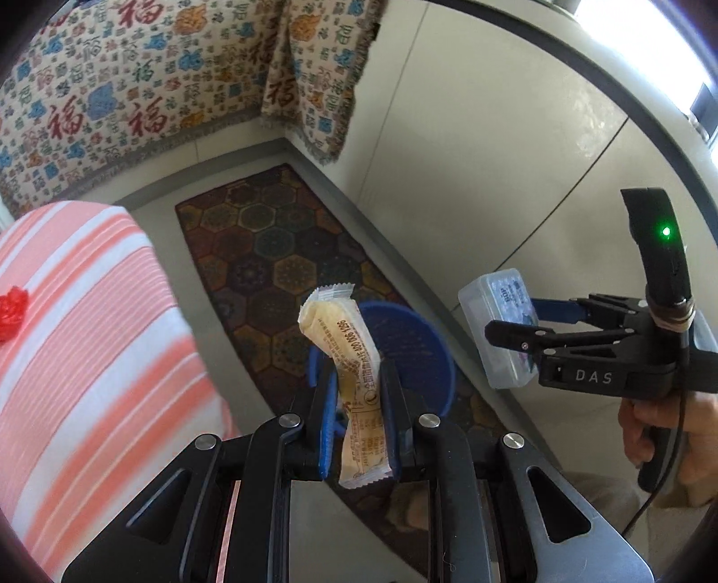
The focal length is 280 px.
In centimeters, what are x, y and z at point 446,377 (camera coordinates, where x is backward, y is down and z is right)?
(-42.6, 13.2, 15.0)

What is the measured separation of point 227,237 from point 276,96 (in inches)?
17.41

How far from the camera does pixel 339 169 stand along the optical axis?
73.6 centimetres

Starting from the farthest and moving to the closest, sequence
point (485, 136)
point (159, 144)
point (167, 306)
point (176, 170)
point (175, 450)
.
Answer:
1. point (176, 170)
2. point (159, 144)
3. point (485, 136)
4. point (167, 306)
5. point (175, 450)

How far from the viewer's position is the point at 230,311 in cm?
62.5

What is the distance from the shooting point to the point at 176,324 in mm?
171

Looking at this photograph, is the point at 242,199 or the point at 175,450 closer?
the point at 175,450

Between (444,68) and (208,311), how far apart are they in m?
0.729

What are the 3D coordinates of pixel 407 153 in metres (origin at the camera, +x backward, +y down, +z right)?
(-0.525, -0.304, 0.110)

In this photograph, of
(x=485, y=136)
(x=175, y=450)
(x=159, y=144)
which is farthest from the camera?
(x=159, y=144)

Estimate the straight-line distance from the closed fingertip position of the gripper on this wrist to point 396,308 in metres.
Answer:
0.323

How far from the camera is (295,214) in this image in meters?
0.821

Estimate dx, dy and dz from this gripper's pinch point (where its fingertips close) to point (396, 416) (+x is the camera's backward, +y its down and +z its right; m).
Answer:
(0.054, 0.001, 0.012)

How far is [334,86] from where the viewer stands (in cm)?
51.9

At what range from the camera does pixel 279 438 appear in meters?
0.065

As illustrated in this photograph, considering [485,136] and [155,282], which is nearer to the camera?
[155,282]

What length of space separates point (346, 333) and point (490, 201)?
448mm

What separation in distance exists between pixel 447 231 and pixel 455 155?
6.39 inches

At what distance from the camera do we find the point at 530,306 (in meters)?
0.157

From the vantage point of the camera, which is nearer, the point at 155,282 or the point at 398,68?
the point at 155,282

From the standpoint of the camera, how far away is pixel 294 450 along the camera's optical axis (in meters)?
0.065

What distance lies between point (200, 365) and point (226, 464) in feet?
0.423

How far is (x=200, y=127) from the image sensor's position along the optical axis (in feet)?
2.010

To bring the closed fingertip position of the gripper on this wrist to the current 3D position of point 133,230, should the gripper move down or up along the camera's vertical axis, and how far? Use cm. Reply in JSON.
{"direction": "up", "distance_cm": 10.0}

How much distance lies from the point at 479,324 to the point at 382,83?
1.877 ft

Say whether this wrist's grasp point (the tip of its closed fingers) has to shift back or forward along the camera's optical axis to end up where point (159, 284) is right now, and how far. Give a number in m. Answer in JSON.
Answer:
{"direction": "forward", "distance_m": 0.051}

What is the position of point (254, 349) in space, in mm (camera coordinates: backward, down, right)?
(-596, 119, -230)
